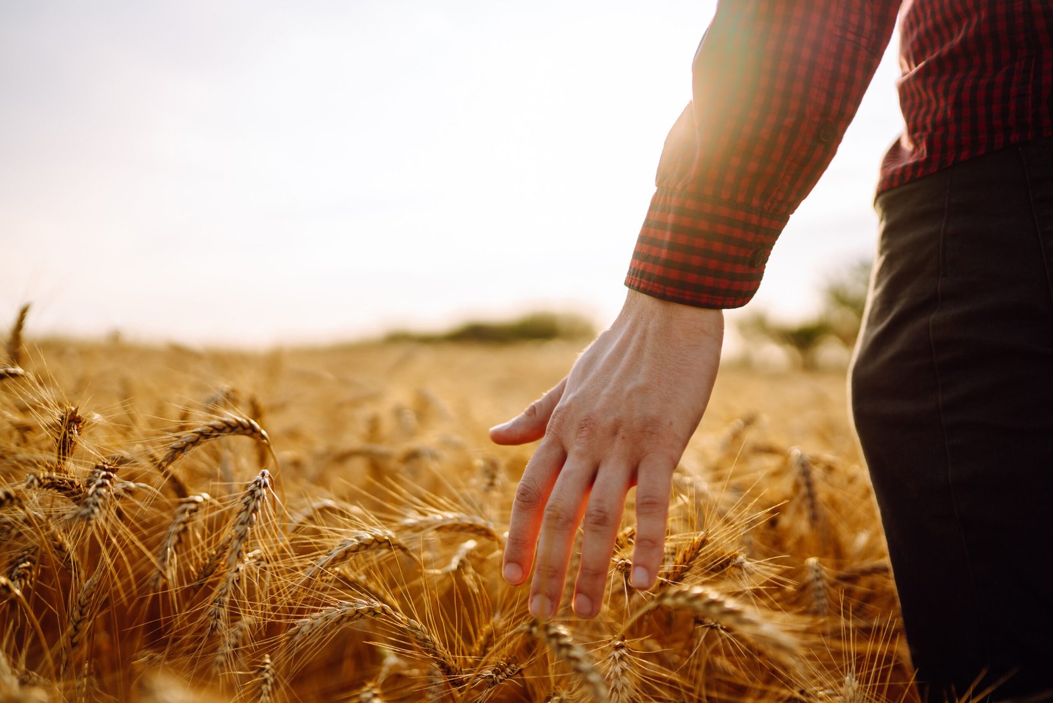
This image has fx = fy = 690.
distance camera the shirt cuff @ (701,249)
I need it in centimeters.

About 43.2cm.

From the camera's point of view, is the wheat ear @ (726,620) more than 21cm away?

yes

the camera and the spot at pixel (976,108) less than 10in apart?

no

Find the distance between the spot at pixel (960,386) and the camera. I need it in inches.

Somewhere near 16.9in.

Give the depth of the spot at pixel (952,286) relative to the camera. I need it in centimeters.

Estimated at 44.1cm.

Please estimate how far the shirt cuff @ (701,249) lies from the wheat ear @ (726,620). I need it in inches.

Best guess: 8.6in.

